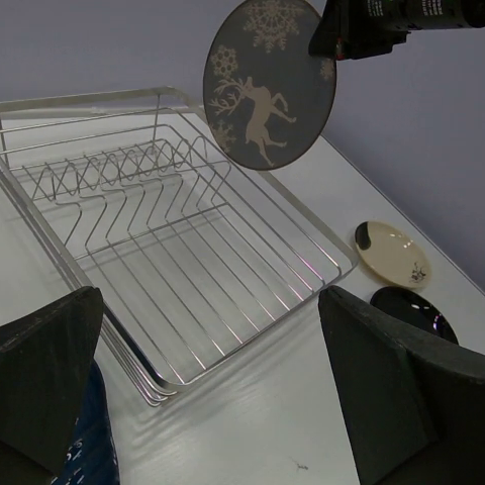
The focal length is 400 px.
* **forward gap from the gripper tips along the tool axis to the flower design at [271, 17]:** 41.4 centimetres
* **fingertip distance (the rack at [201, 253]):** 41.6 centimetres
* **left/right shift for the flower design at [271, 17]:** 6.0 centimetres to the right
